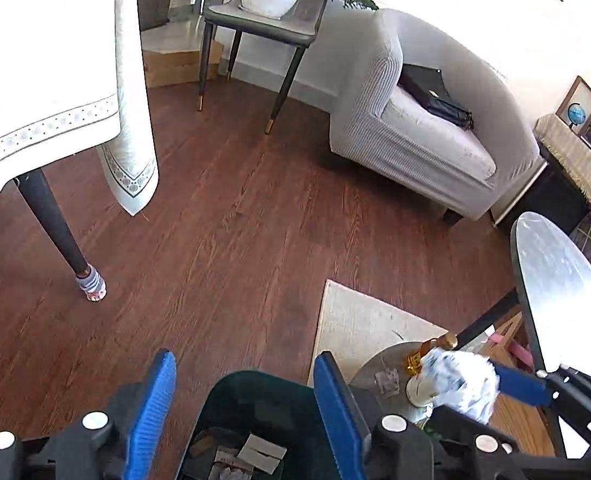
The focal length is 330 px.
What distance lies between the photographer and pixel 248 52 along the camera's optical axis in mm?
1485

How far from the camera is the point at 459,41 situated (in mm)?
1243

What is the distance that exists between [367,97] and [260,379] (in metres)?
0.889

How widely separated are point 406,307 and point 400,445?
91.3cm

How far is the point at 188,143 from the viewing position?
1073 millimetres

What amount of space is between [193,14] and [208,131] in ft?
7.571

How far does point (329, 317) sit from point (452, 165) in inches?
27.26

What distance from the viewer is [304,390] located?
366mm

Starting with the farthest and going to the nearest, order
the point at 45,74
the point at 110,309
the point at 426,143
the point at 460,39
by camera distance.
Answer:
the point at 460,39 > the point at 426,143 > the point at 110,309 > the point at 45,74

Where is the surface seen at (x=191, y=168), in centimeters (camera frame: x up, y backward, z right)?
(22.9, -99.0, -31.7)

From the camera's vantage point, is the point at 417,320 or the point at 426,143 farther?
the point at 426,143

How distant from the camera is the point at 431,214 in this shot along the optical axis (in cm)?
133.2

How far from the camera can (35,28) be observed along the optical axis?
16.1 centimetres

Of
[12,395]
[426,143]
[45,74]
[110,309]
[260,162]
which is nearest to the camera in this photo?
[45,74]

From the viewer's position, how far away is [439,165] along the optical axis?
1.057 meters

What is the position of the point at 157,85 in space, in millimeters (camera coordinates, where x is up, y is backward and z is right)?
(722, -1308, -597)

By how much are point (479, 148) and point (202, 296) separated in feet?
3.557

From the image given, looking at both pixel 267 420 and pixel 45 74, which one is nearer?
pixel 45 74

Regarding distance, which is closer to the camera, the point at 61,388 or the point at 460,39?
the point at 61,388

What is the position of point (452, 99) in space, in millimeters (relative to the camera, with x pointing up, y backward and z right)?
(588, -1192, 667)

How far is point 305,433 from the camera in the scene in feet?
1.539

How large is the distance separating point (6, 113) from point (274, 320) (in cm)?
65.8

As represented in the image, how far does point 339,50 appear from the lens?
1399 mm
